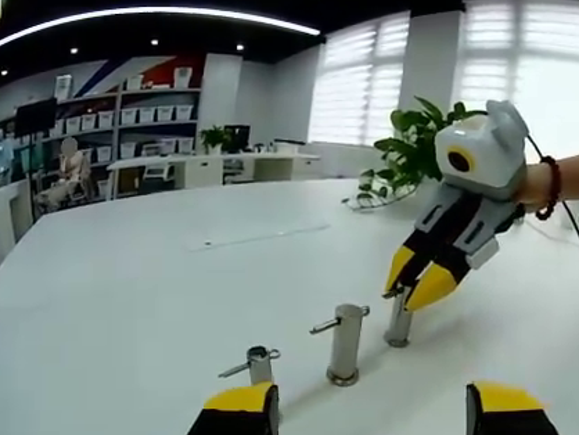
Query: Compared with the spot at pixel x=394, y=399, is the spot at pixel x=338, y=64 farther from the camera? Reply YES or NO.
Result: YES
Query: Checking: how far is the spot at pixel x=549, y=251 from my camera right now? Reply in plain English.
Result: The camera is 0.53 m from the spot at pixel x=549, y=251.
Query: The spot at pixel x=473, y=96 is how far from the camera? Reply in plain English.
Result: Looks like 2.15 m.
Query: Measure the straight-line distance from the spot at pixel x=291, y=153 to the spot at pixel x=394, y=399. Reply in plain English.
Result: Roughly 3.52 m.
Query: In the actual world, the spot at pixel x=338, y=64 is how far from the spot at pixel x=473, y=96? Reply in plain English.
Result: Roughly 2.21 m in a straight line.
